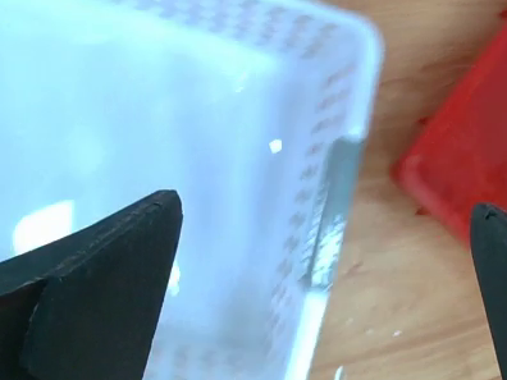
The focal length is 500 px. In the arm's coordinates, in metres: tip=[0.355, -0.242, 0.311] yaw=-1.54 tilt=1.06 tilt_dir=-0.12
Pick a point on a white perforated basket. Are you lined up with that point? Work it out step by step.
White perforated basket: at (100, 118)
Going straight down, the gripper lands at: (243, 222)
Error right in the image ≈ -0.118 m
Error up in the image ≈ 0.079 m
Image right, in the arm's axes = (cos(yaw), sin(yaw)) = (cos(-1.54), sin(-1.54)) = (0.031, -1.000)
Image up, in the arm's axes = (-sin(yaw), cos(yaw)) = (1.000, 0.031)
Move = error right × image right + error up × image up = -0.118 × (0.031, -1.000) + 0.079 × (1.000, 0.031) = (0.075, 0.120) m
Goal = tip + move = (0.355, -0.242) + (0.075, 0.120) = (0.430, -0.122) m
Distance to move = √(0.075² + 0.120²) = 0.142 m
Lined up (within 0.02 m)? 0.142 ≥ 0.02, so no
